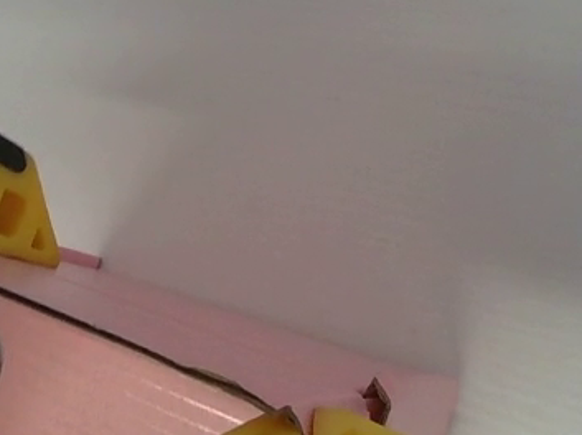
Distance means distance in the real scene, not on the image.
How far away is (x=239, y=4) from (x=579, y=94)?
134mm

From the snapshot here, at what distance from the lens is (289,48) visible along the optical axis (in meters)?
0.247

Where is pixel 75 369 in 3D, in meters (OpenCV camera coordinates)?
(-0.038, 0.027, 0.116)

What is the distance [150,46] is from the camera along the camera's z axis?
26.9cm

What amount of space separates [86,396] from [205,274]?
0.133 m

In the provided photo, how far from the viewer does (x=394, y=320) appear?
0.722 ft

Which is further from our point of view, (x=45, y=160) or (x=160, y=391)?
(x=45, y=160)

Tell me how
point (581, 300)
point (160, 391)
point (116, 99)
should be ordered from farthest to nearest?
1. point (116, 99)
2. point (581, 300)
3. point (160, 391)

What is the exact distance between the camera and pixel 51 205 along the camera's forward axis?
10.89 inches

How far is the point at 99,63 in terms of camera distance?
0.278m

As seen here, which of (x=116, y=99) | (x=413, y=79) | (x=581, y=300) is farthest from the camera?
(x=116, y=99)

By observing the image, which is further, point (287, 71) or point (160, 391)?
point (287, 71)

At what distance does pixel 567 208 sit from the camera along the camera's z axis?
0.674 ft

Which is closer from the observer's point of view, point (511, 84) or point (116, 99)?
point (511, 84)

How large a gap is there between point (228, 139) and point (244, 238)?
0.130 ft

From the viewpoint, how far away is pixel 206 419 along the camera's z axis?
0.103 meters

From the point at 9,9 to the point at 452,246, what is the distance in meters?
0.232

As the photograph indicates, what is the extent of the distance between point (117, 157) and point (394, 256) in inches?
4.84

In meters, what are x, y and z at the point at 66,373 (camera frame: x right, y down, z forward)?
(-0.040, 0.028, 0.117)

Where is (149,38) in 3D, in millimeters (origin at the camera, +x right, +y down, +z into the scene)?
(-60, -76, 270)

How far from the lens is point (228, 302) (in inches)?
9.54

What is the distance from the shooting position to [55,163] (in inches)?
10.98

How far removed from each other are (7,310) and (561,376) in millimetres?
161
